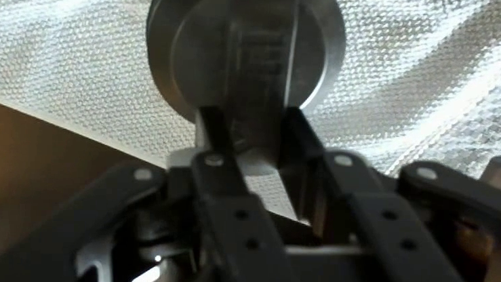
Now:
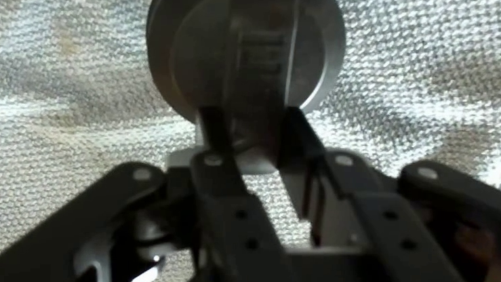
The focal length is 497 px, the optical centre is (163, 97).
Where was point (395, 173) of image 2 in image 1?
[444, 32]
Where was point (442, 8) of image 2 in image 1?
out of view
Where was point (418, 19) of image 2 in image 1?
out of view
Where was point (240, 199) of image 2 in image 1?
on the gripper
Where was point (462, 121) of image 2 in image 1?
out of view
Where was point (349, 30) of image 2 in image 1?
out of view
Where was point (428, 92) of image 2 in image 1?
out of view
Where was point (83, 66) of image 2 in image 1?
out of view
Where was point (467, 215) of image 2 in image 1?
on the gripper
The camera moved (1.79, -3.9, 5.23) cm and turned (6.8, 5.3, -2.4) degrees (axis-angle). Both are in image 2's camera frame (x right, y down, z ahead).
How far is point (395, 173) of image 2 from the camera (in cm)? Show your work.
Same point in image 1: (444, 32)
Lens distortion: small
With the camera's turn undone = (444, 32) rotated by (-6.8, -5.3, 2.4) degrees = (386, 103)
Shift in y = 103 - 173 = -70 px
Pixels from centre = 103 - 97 = 6 px
Depth = (focal length * move down - pixels from centre * move ahead) / shift = (497 * (-3.9) - 6 * 5.23) / (-70) = (-1938.3 - 31.38) / (-70) = -1969.68 / (-70) = 28.1 cm
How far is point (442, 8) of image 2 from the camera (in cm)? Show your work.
Same point in image 1: out of view, so can't triangulate
Depth by eye: about 23.9 cm
